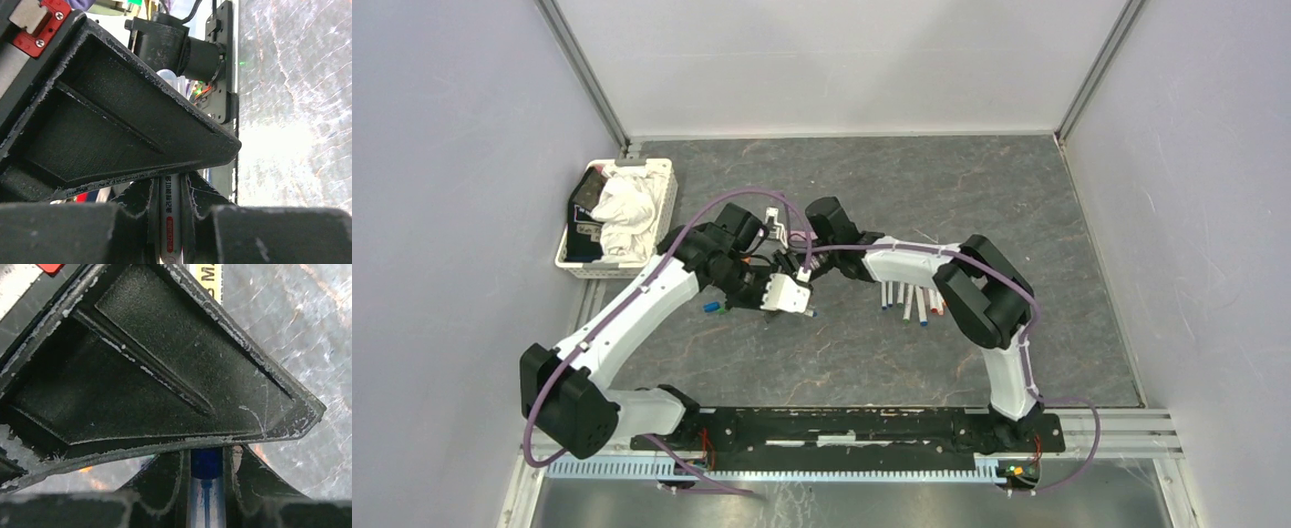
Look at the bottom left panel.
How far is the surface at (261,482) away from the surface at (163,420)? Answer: ~1.4 in
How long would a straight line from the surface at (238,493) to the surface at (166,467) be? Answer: ~1.0 in
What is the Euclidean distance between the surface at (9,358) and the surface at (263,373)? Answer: ~2.6 in
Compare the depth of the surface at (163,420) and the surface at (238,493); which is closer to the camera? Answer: The surface at (238,493)
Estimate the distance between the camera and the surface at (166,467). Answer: ~3.7 in
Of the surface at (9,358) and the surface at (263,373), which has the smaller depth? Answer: The surface at (9,358)
